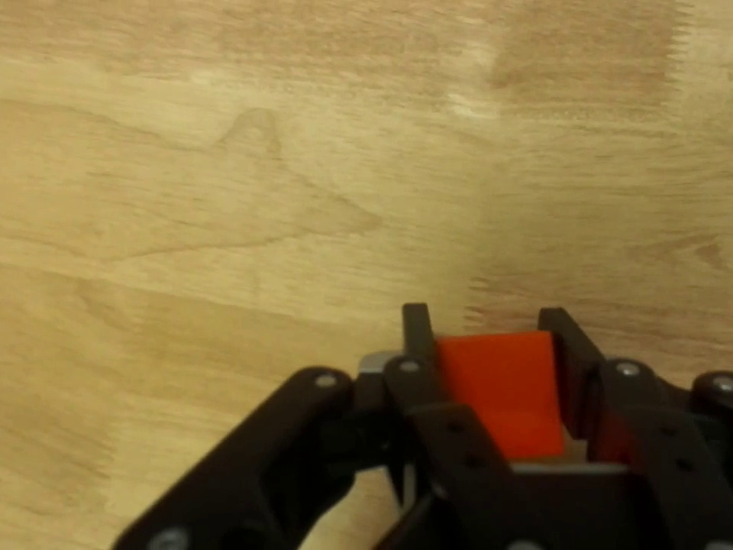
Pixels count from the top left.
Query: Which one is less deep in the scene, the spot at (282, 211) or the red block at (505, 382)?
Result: the red block at (505, 382)
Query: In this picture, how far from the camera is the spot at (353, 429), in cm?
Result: 11.7 cm
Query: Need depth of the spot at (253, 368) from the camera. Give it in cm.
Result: 19.1 cm
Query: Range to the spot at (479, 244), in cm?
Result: 18.2 cm
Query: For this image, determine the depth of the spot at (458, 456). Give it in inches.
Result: 3.5 in
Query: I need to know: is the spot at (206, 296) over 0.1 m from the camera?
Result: yes
